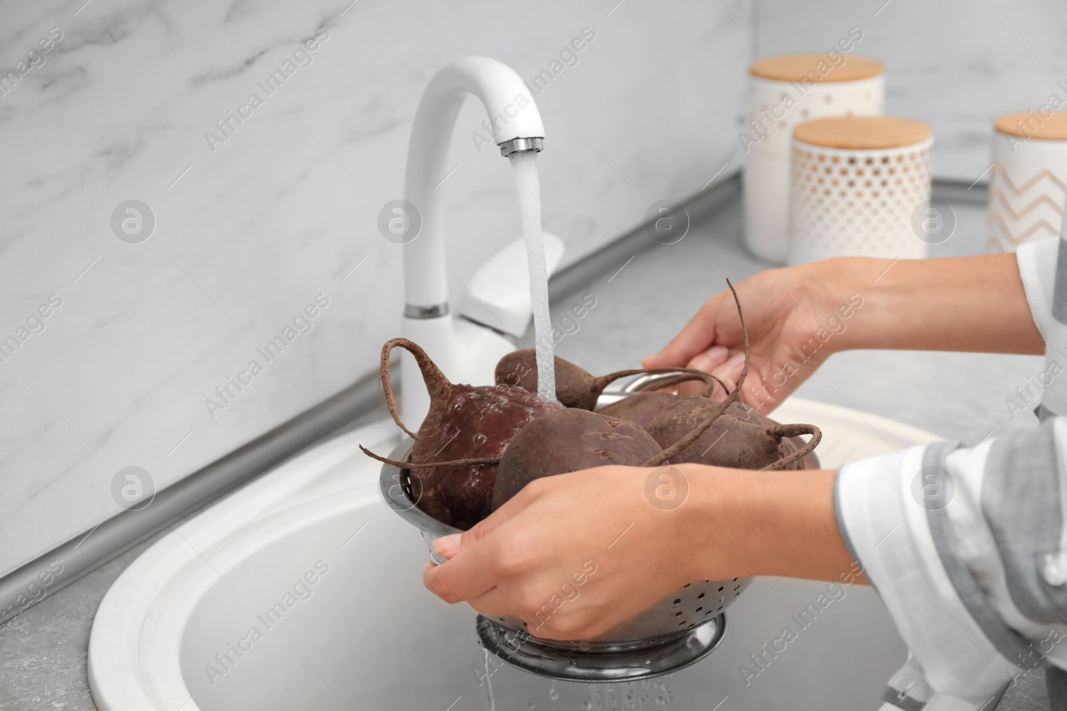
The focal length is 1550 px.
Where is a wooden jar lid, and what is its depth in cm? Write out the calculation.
Pixel: (862, 132)
Edges: (793, 132), (929, 132)
Size in pixels = 929 − 793 = 136 px
Actual size ≈ 10.8 cm
Depth = focal length × actual size / size in pixels = 1550 × 10.8 / 136 = 123.1 cm
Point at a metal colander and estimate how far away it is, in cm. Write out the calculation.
Pixel: (623, 642)
Edges: (383, 498), (713, 648)
Size in pixels = √((713 − 383)² + (648 − 498)²) = 362 px
Actual size ≈ 18.5 cm
Depth = focal length × actual size / size in pixels = 1550 × 18.5 / 362 = 79.2 cm
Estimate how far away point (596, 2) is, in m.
1.236
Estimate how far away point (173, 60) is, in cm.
89.9
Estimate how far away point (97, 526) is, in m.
0.921
